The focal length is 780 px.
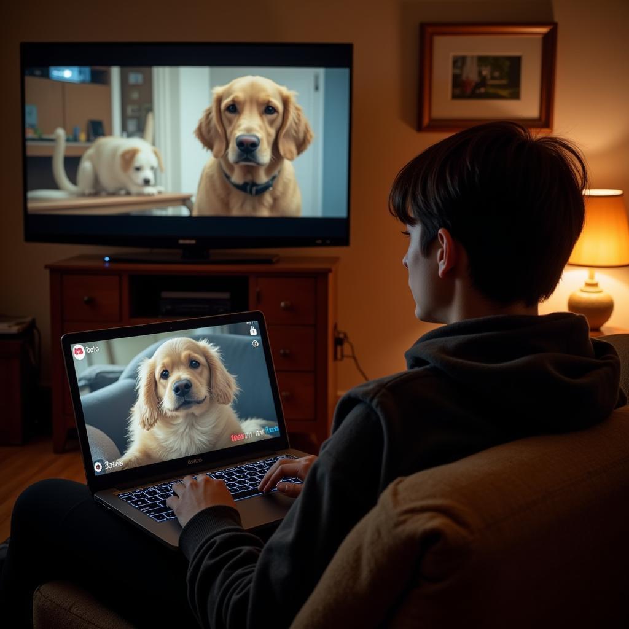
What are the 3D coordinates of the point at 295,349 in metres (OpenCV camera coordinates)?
(-0.08, 0.14, 3.16)

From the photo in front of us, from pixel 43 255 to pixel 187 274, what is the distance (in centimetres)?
92

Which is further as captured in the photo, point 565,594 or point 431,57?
point 431,57

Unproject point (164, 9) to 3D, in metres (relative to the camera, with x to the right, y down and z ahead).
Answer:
(-0.67, -1.36, 3.49)

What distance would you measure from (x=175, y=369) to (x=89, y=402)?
17 cm

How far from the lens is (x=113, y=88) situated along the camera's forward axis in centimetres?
327

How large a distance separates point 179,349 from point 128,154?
6.64 ft

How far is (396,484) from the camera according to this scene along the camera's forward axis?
2.19ft

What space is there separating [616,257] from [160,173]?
1916 mm

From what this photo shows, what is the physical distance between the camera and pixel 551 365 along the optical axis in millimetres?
847

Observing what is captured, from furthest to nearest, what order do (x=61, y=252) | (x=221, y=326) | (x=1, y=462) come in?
(x=61, y=252) > (x=1, y=462) > (x=221, y=326)

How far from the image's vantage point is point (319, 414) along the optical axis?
125 inches

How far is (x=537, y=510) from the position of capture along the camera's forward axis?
0.67 m

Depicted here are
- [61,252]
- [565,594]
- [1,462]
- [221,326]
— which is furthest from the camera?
[61,252]

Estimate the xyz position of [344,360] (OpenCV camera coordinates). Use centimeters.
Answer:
(14, 22, 369)

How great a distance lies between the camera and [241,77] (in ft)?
10.6

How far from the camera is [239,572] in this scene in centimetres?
93

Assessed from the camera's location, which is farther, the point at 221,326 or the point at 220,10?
the point at 220,10

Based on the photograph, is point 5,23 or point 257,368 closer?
point 257,368

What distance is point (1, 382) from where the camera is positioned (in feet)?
10.8

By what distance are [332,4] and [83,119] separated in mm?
1187

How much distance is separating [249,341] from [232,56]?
1985 mm

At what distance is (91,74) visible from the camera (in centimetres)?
325
